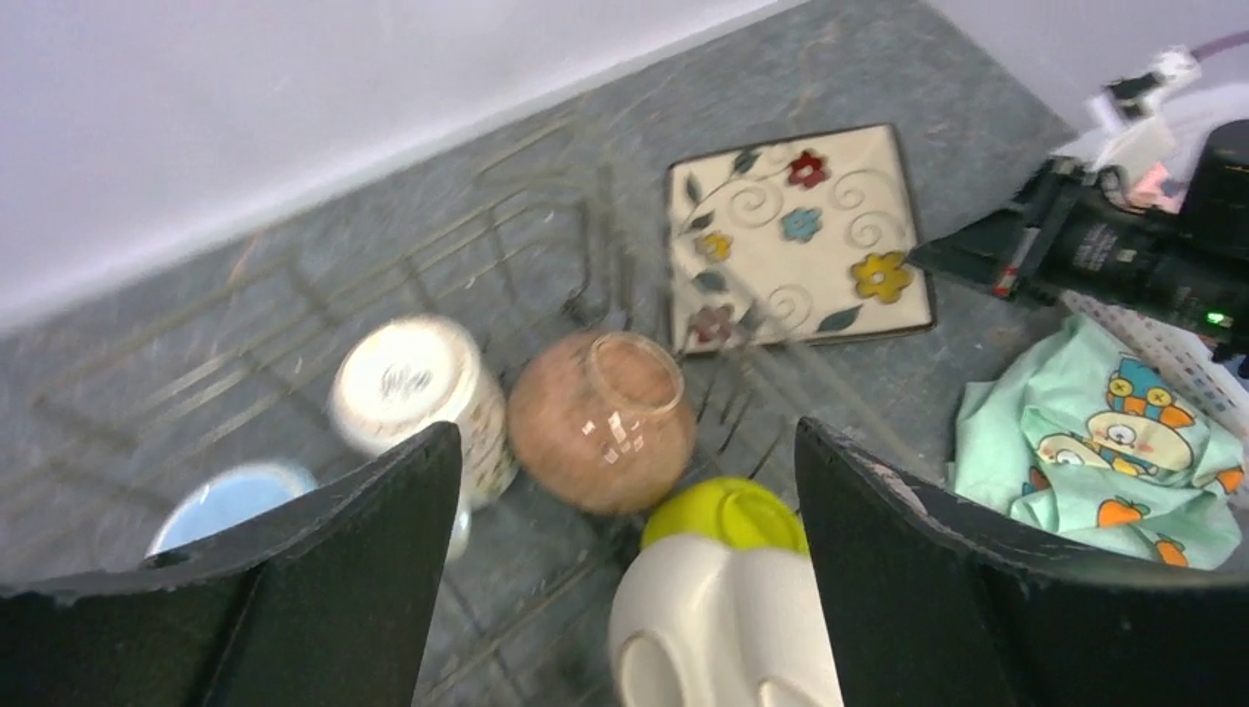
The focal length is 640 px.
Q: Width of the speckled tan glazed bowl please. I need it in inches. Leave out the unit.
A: 4.6
